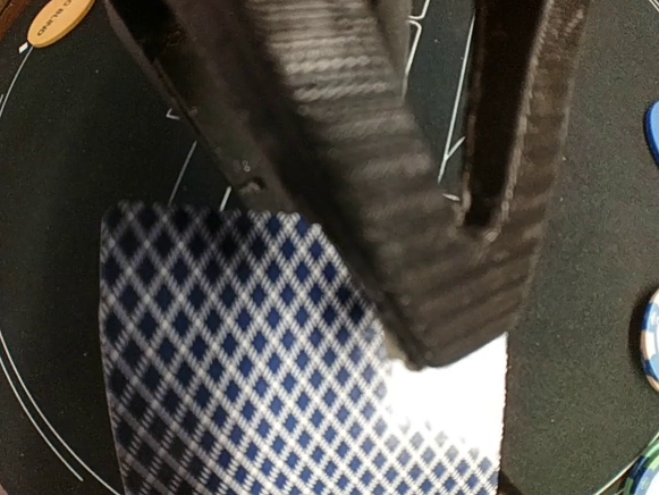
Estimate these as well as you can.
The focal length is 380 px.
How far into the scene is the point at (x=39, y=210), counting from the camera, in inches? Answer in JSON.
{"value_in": 5.1}
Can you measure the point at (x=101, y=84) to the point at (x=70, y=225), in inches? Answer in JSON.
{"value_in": 2.6}
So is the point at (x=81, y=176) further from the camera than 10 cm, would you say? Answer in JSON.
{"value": true}
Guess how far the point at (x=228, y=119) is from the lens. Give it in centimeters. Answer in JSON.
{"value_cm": 6.1}
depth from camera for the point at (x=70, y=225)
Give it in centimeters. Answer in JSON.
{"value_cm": 12.7}
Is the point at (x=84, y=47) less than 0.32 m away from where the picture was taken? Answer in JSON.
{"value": true}
